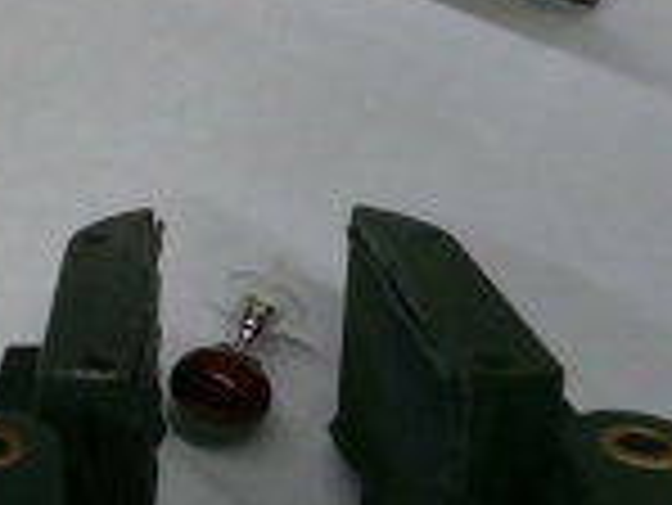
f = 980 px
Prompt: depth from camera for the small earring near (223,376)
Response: about 0.107 m

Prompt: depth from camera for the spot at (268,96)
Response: about 0.133 m

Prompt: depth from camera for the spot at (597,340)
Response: about 0.118 m

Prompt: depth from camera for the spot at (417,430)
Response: about 0.078 m

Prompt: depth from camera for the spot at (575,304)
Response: about 0.120 m

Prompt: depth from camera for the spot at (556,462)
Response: about 0.072 m

